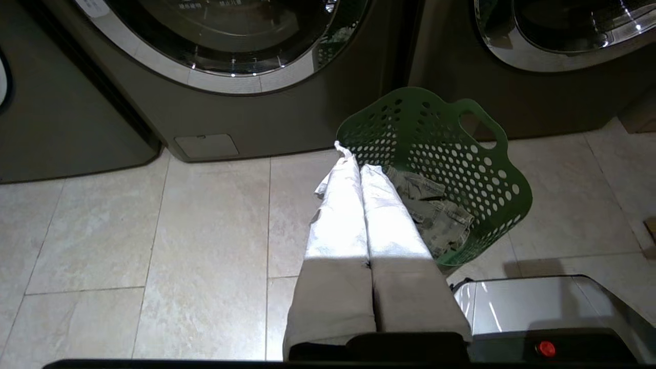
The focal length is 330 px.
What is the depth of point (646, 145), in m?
0.988
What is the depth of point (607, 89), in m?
0.840
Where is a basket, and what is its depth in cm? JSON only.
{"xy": [404, 134], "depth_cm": 88.2}
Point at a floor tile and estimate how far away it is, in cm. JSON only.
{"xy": [201, 323], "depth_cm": 83.5}
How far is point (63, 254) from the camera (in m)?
0.941
